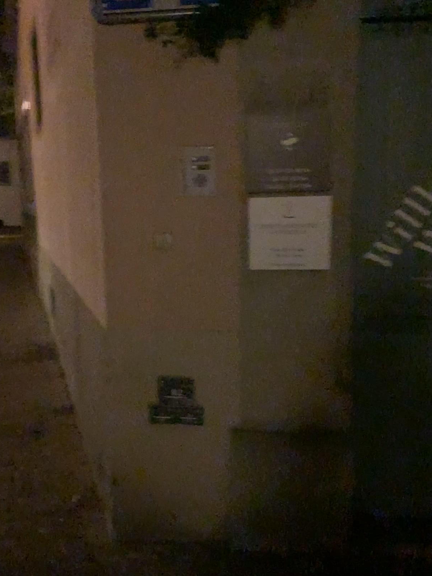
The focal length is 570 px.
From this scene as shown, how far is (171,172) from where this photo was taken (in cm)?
220

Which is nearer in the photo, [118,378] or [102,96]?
[102,96]

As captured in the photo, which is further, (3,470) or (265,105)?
(3,470)

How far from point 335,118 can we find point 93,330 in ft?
4.11

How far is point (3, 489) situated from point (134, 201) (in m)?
1.67

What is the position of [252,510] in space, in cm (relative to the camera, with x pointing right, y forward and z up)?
(15, 229, -89)

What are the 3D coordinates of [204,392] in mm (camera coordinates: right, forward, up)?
(-48, 2308, -421)

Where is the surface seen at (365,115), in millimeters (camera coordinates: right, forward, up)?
(580, 2254, 669)

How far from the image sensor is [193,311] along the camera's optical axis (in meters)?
2.27

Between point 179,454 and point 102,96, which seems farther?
point 179,454

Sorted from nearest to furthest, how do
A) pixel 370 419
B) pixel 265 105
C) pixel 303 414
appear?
pixel 265 105, pixel 303 414, pixel 370 419

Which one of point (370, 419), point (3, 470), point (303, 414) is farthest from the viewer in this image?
point (3, 470)

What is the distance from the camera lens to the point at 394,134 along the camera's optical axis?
88.7 inches

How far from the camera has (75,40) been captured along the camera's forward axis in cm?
229

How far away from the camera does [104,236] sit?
2260 millimetres

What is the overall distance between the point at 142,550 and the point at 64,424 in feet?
4.85

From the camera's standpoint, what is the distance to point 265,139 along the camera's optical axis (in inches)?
83.6

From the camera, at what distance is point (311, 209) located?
2140 mm

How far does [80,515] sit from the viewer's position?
2599 mm

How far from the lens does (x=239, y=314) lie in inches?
88.2

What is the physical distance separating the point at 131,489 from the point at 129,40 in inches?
70.3

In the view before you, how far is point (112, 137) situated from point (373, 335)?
131 cm

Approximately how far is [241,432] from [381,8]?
5.63 feet
